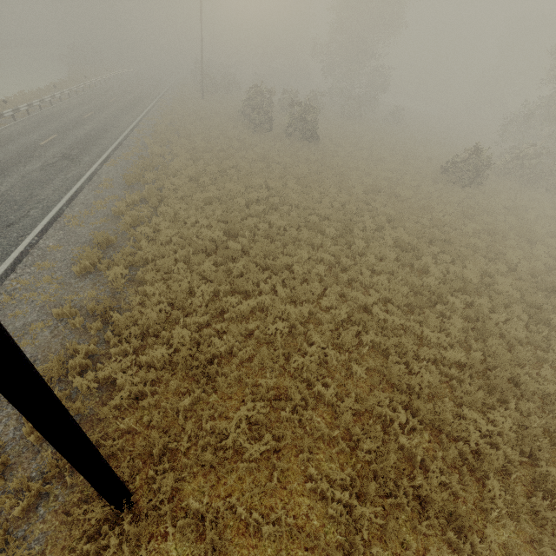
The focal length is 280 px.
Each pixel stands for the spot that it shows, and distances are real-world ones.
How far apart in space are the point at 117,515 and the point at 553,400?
33.2 feet

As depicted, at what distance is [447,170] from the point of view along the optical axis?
814 inches

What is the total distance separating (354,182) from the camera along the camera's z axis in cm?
1812

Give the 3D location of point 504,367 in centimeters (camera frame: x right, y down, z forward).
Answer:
(629, 247, 772)

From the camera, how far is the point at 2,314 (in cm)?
744

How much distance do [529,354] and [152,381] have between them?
35.2 ft

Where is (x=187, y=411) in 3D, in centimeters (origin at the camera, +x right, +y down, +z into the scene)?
(-205, 301, 627)

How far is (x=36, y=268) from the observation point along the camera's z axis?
8.93 meters

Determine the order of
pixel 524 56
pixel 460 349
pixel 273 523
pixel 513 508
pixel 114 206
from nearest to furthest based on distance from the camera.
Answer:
pixel 273 523 < pixel 513 508 < pixel 460 349 < pixel 114 206 < pixel 524 56

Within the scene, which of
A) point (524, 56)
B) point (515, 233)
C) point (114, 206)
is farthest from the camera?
point (524, 56)

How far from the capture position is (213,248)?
35.7ft

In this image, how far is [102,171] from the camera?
15.1 meters

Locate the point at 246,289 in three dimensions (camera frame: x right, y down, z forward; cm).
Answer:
(-105, 39, 922)

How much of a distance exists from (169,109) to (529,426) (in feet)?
108

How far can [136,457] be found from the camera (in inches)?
216

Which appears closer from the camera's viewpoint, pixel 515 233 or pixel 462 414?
pixel 462 414

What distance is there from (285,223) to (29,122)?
68.7 ft

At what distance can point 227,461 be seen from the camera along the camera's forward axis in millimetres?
5391

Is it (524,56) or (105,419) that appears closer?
(105,419)

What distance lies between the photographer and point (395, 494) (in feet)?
17.7

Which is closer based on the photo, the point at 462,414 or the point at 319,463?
the point at 319,463
